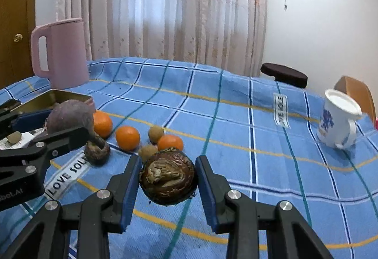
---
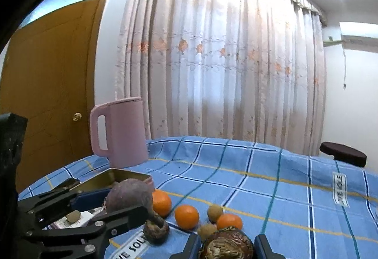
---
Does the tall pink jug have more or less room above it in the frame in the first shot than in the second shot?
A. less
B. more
A
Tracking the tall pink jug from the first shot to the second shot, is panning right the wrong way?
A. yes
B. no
B
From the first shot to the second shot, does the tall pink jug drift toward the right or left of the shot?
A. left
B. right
B
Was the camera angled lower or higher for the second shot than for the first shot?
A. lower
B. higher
B
